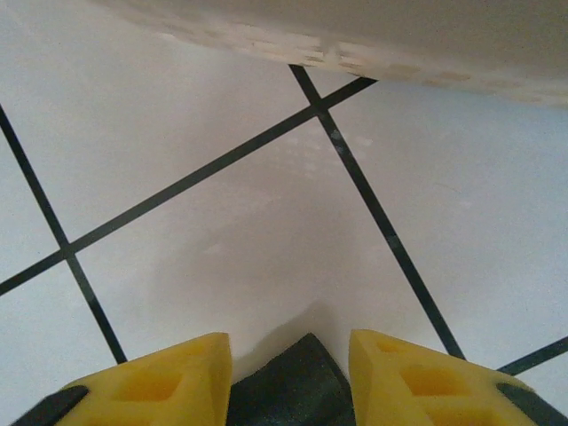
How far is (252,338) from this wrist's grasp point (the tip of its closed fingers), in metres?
0.026

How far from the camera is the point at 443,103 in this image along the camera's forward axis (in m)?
0.108

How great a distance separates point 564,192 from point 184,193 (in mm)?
119

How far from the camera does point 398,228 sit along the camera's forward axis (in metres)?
0.110

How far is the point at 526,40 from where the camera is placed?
0.341 feet

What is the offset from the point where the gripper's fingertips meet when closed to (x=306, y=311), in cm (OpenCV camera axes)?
(0.5, -0.4, 2.0)

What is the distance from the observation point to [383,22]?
0.355 ft

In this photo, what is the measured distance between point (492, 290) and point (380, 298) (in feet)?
0.111

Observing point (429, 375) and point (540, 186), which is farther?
point (540, 186)

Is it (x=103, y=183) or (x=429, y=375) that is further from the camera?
(x=103, y=183)

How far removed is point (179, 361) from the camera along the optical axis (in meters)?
0.071

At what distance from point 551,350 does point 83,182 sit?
16.0 cm

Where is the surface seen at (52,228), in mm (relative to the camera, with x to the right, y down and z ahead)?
(-82, 4, 123)

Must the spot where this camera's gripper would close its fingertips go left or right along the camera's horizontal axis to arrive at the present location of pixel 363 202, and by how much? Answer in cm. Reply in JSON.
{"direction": "right", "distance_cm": 2.3}

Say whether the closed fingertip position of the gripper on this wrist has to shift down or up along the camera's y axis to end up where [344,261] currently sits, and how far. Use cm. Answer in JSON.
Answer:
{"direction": "up", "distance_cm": 2.0}

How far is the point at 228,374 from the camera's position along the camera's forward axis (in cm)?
8.2

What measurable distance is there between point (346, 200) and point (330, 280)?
26 millimetres

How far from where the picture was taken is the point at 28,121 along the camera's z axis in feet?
0.406

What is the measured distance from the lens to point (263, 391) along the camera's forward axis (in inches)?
4.37

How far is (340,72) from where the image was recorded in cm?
11.2

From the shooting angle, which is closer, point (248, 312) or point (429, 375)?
point (429, 375)

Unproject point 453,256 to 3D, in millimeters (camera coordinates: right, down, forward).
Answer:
(53, 12, 108)

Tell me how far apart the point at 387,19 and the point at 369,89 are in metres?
0.022

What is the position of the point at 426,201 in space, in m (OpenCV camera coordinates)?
(0.044, -0.005, 0.109)
